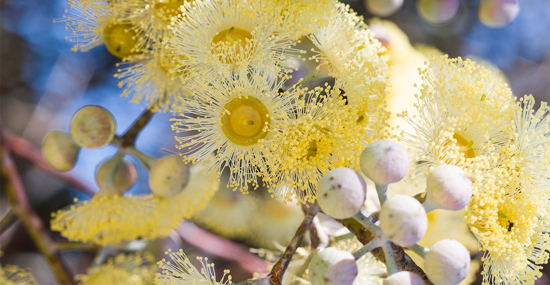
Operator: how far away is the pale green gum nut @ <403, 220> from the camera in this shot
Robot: around 10.9 cm
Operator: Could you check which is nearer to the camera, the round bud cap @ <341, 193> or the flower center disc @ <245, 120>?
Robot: the round bud cap
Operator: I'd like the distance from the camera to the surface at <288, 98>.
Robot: around 13.2 cm
